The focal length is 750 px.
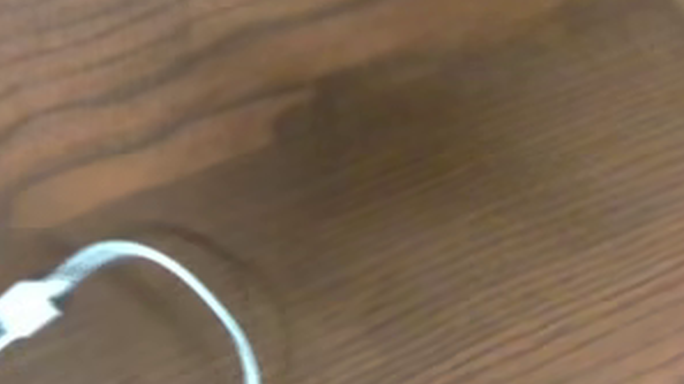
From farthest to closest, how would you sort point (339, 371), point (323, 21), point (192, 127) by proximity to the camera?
point (323, 21) > point (192, 127) > point (339, 371)

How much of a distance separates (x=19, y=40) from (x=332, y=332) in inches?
6.51

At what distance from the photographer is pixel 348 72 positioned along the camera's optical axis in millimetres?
291

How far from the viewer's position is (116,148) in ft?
0.895

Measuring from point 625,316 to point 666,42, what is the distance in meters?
0.117

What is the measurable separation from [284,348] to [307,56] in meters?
0.112

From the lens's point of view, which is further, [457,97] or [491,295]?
[457,97]

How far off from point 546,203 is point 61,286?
17.5 cm

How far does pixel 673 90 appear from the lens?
11.83 inches

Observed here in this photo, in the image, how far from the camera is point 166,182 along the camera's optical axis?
27.0 cm

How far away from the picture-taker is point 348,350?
25.6 centimetres

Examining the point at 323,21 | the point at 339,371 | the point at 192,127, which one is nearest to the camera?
the point at 339,371

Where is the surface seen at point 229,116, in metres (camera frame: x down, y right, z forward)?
(-0.029, -0.043, 0.281)

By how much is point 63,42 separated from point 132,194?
7.1 centimetres

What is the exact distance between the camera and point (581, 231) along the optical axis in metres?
0.278

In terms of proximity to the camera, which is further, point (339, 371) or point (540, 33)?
point (540, 33)

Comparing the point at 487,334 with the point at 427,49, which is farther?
the point at 427,49

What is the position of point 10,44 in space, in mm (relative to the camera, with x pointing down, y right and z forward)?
(-58, -130, 284)

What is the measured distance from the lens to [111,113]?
0.910ft

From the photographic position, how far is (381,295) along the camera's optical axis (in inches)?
10.35

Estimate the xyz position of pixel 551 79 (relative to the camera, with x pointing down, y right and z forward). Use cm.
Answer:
(-4.5, 8.3, 29.8)

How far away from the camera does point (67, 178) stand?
26.7 centimetres
